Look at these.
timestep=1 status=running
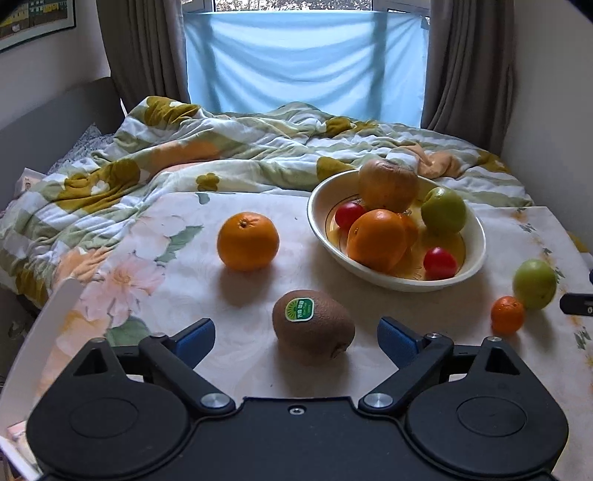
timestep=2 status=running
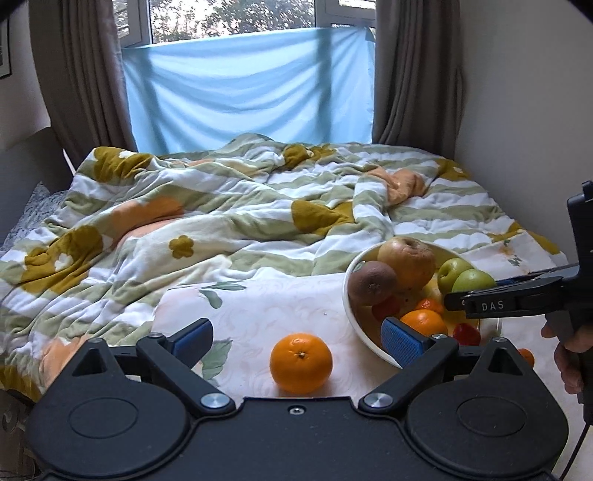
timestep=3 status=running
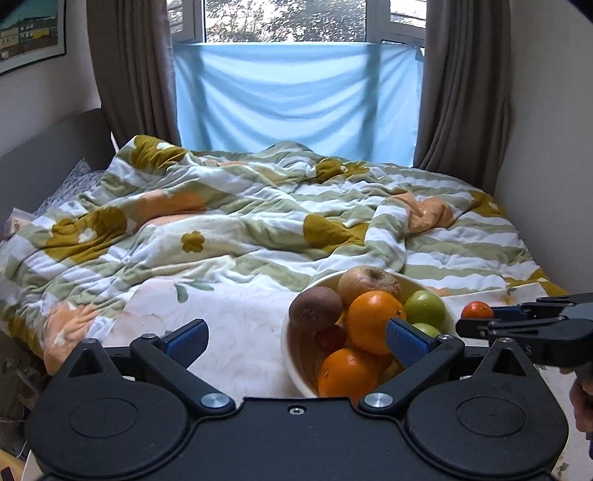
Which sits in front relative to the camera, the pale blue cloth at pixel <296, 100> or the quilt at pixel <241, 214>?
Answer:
quilt
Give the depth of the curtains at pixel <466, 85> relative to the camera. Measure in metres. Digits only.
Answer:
0.897
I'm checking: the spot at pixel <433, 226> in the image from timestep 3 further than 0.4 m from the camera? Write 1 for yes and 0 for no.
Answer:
1
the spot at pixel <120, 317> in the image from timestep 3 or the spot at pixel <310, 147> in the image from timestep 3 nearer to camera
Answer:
spot at pixel <120, 317> in the image from timestep 3
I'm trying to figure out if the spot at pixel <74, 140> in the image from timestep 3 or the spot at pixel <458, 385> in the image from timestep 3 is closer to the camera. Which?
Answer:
spot at pixel <458, 385> in the image from timestep 3
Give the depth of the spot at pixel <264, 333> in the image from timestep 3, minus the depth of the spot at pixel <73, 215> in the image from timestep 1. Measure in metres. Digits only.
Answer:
-0.331
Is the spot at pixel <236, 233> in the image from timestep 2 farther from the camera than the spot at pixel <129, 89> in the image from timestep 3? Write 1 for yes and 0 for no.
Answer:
0
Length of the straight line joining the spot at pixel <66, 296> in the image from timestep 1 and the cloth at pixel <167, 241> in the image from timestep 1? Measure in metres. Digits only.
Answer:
0.138
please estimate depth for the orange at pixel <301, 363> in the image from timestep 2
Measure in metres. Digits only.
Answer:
0.226
